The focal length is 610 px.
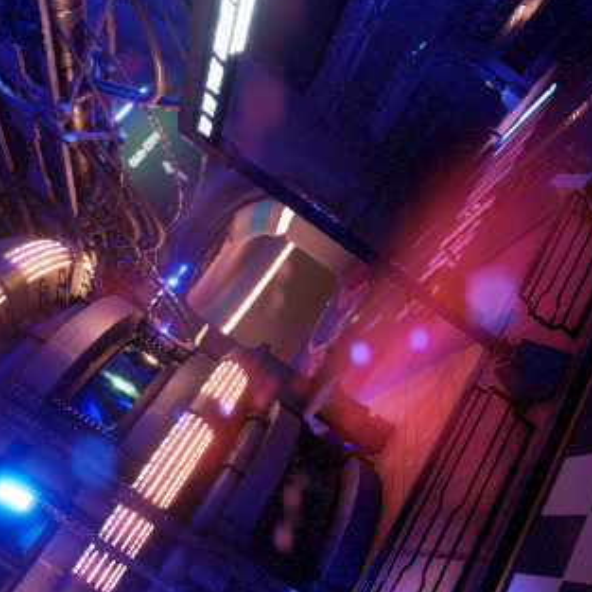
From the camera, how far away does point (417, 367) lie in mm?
17758

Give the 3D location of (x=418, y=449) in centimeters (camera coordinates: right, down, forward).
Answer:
(275, 348, 1322)

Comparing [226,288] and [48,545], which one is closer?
[48,545]

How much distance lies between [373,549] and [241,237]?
43789 mm

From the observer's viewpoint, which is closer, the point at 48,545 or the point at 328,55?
the point at 48,545

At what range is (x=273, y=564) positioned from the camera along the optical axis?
11.4 meters

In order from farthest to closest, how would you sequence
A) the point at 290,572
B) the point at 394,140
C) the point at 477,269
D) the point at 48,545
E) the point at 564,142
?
the point at 394,140 > the point at 564,142 > the point at 477,269 > the point at 290,572 > the point at 48,545

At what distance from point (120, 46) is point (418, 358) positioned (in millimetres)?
34075

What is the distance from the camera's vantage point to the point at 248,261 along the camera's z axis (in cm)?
7810

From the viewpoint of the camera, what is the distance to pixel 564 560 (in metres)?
6.96

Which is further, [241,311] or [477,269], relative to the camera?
[241,311]

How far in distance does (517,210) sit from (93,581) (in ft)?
55.1

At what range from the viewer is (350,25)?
1428 inches

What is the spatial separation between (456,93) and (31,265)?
29898 millimetres

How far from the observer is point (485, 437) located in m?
10.7

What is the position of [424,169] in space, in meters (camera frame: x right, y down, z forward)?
(8.48, -8.01, 41.96)

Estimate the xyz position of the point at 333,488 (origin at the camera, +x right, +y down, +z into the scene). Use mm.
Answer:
(868, 4478, 13398)

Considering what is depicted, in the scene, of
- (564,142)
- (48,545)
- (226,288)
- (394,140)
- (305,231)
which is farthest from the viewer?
(226,288)

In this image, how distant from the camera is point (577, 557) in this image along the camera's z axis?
6.81 metres

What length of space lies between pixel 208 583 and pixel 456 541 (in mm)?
4815

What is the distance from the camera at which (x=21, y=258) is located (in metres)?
12.1

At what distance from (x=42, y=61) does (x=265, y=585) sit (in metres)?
11.0

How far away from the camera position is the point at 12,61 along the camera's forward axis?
1324 cm
